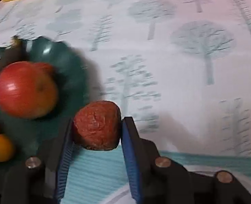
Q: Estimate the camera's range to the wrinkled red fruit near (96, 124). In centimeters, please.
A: Roughly 11.1 cm.
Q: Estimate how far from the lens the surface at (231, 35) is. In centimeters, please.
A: About 27.7 cm.
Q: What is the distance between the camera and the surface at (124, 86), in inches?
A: About 9.9 in.
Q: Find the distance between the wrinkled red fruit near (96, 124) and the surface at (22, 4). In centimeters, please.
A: I'd say 48.2 cm.
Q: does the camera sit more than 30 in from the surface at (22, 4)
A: No.
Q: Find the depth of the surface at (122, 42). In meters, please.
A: I'd say 0.297 m.
